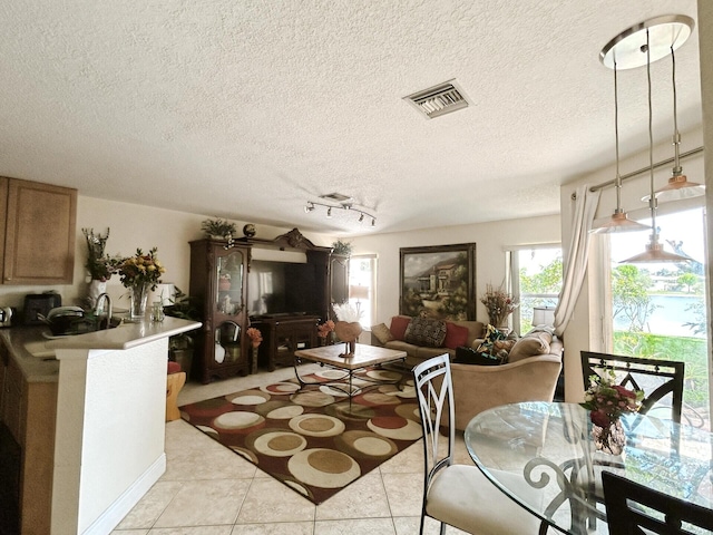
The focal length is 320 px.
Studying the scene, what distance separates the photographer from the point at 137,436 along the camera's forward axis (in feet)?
6.73

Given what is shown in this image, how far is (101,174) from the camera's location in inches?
116

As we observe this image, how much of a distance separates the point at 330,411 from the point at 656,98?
11.5ft

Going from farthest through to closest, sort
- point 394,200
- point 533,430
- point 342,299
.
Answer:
1. point 342,299
2. point 394,200
3. point 533,430

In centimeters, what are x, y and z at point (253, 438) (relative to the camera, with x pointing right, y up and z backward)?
(-89, -148, -279)

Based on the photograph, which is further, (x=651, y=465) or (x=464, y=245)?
(x=464, y=245)

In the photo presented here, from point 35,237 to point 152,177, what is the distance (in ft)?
4.37

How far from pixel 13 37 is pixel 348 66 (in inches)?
53.7

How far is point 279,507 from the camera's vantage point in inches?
76.9

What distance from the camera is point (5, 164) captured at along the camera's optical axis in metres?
2.70

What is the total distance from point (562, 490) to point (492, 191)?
280 centimetres

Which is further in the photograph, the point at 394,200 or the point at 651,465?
the point at 394,200

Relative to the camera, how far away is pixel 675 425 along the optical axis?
170cm

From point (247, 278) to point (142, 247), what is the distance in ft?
4.55

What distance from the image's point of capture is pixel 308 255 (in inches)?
235

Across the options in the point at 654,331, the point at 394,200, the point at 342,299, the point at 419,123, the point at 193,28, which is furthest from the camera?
the point at 342,299

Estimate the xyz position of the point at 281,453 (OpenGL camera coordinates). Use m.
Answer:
(-0.60, -1.47, -2.55)

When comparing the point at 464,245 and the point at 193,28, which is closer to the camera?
the point at 193,28

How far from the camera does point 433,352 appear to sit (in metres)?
4.52

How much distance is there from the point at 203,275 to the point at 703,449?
15.7 feet

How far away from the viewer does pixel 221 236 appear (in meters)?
4.52

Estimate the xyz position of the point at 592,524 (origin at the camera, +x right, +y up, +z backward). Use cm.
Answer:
(78, -85, -106)

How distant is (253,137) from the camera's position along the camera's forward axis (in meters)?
2.20
